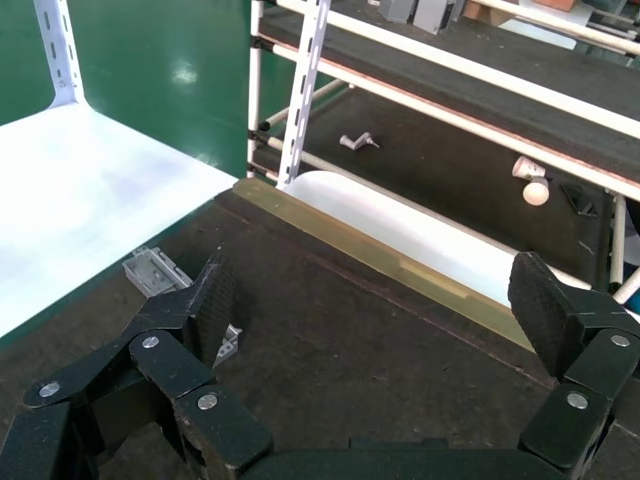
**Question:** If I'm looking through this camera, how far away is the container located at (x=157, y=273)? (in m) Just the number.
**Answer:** 0.404

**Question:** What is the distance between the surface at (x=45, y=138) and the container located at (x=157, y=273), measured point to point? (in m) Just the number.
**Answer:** 0.390

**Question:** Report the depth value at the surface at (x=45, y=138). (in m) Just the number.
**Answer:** 0.649

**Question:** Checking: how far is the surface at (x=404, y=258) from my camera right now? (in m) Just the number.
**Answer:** 0.470

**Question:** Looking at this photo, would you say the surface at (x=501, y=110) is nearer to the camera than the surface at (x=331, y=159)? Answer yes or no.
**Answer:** yes

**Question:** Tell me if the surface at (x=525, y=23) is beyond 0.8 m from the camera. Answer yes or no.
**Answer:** yes

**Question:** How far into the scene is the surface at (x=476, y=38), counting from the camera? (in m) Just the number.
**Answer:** 1.250

